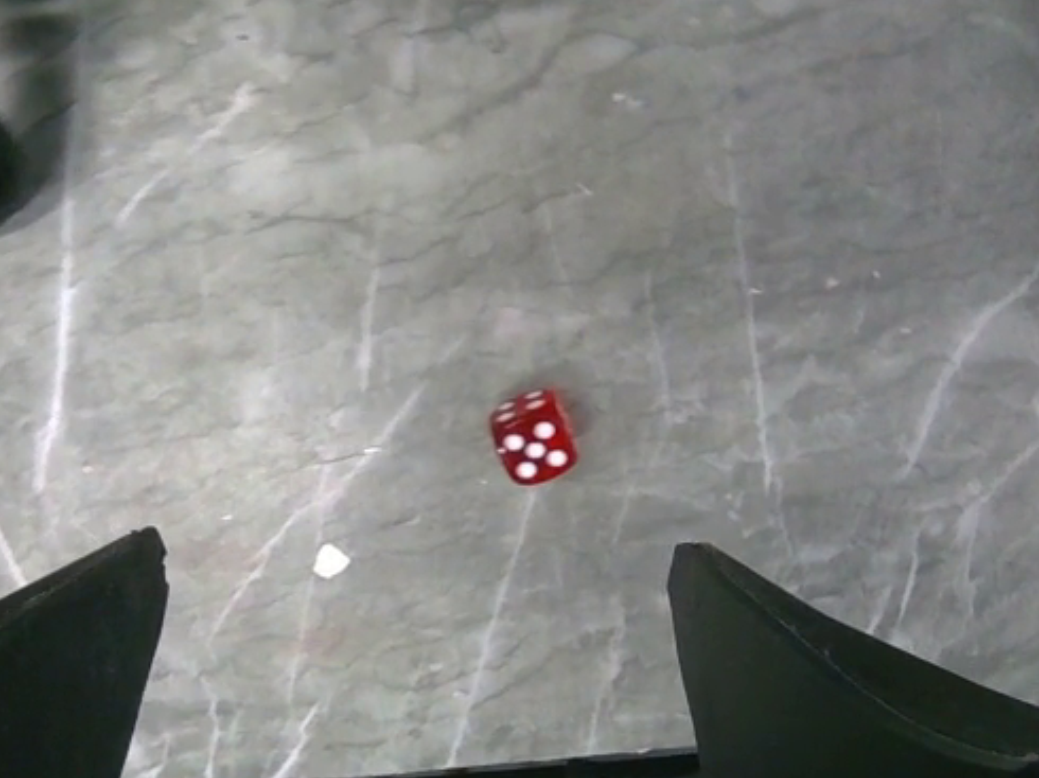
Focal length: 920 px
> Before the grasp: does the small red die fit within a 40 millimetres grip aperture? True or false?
true
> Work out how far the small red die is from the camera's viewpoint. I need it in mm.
approx. 217 millimetres
